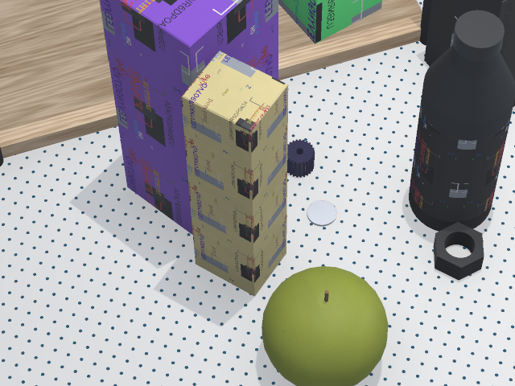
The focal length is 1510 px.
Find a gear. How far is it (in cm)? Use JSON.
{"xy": [300, 158], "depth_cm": 107.1}
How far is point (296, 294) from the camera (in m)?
0.948
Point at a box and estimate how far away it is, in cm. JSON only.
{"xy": [237, 170], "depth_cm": 91.3}
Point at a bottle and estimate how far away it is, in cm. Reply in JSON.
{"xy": [463, 126], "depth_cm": 95.2}
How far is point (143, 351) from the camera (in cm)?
100.7
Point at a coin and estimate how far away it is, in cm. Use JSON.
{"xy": [321, 213], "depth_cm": 106.4}
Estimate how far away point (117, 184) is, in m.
1.082
